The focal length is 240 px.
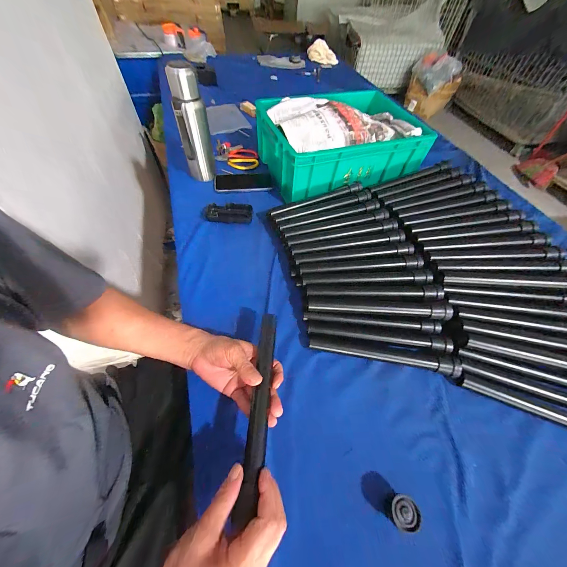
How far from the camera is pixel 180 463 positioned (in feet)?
1.313

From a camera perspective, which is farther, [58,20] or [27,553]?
[58,20]

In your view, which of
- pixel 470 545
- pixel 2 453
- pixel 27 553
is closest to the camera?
pixel 2 453

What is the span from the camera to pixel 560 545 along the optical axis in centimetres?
29.0

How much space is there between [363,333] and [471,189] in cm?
46.2

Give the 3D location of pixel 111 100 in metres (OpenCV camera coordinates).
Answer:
(-0.746, -0.792, 1.041)

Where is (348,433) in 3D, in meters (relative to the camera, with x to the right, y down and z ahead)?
(0.096, 0.224, 0.358)

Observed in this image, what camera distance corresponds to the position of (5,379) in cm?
19.6

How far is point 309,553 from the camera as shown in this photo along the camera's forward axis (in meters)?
0.292

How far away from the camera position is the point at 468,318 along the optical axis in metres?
0.429

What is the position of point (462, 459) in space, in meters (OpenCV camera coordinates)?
(0.256, 0.252, 0.342)

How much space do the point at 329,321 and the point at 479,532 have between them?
12.41 inches

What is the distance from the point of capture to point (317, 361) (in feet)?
1.332

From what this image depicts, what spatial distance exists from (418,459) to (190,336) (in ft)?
1.239

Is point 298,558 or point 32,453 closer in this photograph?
point 32,453

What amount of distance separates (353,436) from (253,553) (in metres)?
0.194

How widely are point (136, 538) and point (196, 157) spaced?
2.375 ft

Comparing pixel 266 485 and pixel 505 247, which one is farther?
pixel 505 247

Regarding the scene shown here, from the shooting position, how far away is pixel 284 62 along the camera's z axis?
1199 mm

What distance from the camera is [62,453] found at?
0.255 meters

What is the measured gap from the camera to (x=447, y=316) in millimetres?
416

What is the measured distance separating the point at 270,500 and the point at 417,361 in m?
0.301

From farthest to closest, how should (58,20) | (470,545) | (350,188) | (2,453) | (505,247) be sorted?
(58,20), (350,188), (505,247), (470,545), (2,453)
